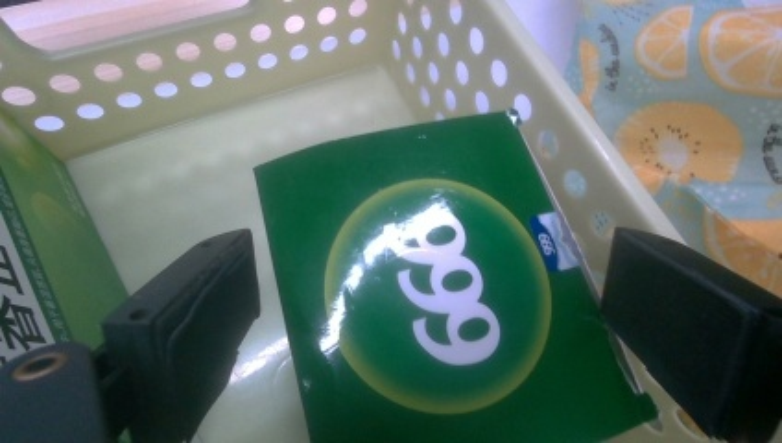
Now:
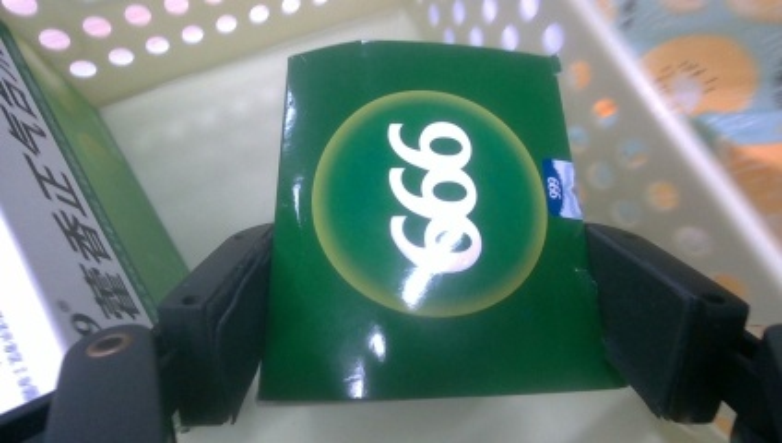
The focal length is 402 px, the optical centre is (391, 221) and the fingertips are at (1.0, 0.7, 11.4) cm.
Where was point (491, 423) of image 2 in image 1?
out of view
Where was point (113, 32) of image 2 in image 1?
[82, 88]
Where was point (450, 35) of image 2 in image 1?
[426, 94]
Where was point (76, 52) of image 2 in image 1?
[42, 107]
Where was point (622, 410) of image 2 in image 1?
out of view
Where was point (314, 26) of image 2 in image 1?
[295, 80]
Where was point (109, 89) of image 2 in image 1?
[77, 142]
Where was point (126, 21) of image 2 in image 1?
[95, 78]
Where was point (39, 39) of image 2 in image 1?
[2, 96]
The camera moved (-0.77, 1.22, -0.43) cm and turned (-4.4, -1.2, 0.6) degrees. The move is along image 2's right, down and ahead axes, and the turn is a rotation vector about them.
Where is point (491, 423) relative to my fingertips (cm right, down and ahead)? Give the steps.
Match in image 1: out of view, so can't triangulate
Estimated depth ~ 15.7 cm
Right of the camera = (x - centre x) * depth / focal length = (491 - 391) * 15.7 / 402 = 3.9 cm
Down from the camera = (y - centre y) * depth / focal length = (423 - 221) * 15.7 / 402 = 7.9 cm
Offset = (right, down, depth) - fingertips = (3.9, 7.9, 15.7) - (1.0, 0.7, 11.4) = (2.9, 7.2, 4.3) cm
Between the fingers? no
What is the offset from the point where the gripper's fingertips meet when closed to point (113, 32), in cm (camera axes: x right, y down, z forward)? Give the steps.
Match in image 1: (82, 88)
Lens distortion: small
With the camera's turn undone = (82, 88) rotated by (4.4, 1.2, -0.6) degrees = (85, 59)
Shift in x = 85 - 113 = -28 px
Pixels from centre = 85 - 391 = -306 px
Depth = (focal length * move right - pixels from centre * move ahead) / shift = (402 * (-0.77) - (-306) * (-0.43)) / (-28) = (-309.54 - 131.58) / (-28) = -441.12 / (-28) = 15.8 cm
Right of the camera ~ -11.1 cm
Down from the camera ~ -7.5 cm
Offset = (right, down, depth) - fingertips = (-11.1, -7.5, 15.8) - (1.0, 0.7, 11.4) = (-12.1, -8.2, 4.4) cm
Between the fingers? no
